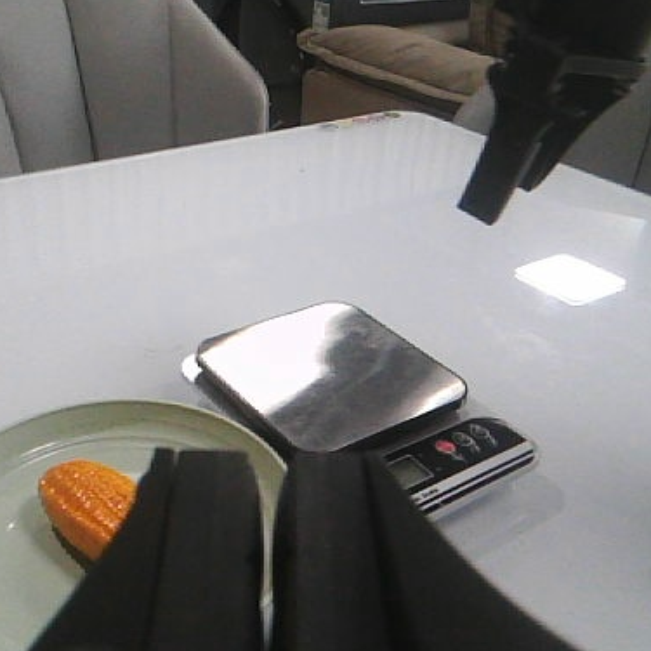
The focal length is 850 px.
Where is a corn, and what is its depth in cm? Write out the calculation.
Position in the image: (85, 493)
Edge pixels: (59, 534), (104, 466)
Span in pixels = sqrt((104 - 59)^2 + (534 - 466)^2) = 82 px
Real span ≈ 4.0 cm
Depth = focal length * real span / span in pixels = 850 * 4.0 / 82 = 41.5 cm
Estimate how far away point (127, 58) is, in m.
1.26
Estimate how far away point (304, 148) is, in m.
1.05
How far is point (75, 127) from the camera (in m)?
1.26
